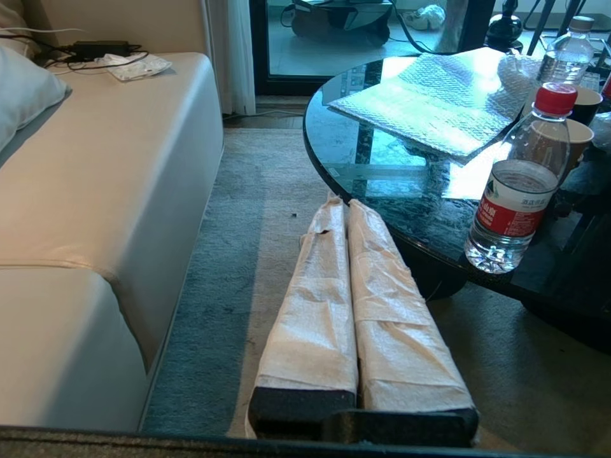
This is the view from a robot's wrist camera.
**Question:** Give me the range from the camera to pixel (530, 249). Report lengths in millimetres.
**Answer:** Looks like 523mm.

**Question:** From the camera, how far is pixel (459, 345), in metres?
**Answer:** 0.920m or so.

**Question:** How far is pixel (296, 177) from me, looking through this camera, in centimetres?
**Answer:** It's roughly 143.3cm from the lens.

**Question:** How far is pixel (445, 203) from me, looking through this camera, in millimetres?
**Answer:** About 592mm.

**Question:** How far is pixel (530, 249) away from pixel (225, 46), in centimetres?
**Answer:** My estimate is 140.9cm.

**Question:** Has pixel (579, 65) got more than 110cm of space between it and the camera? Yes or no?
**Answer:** no

